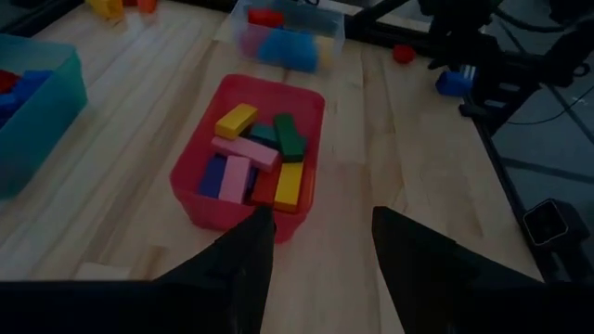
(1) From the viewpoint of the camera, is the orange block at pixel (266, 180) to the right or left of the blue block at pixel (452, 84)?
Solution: left
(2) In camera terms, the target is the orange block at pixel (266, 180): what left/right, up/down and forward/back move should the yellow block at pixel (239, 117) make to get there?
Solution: right: 3.5 cm / down: 7.5 cm / back: 2.2 cm
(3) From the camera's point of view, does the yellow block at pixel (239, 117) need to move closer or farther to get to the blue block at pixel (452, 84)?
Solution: farther
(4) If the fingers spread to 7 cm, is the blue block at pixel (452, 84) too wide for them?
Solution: no
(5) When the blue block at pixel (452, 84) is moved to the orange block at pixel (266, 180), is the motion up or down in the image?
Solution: down
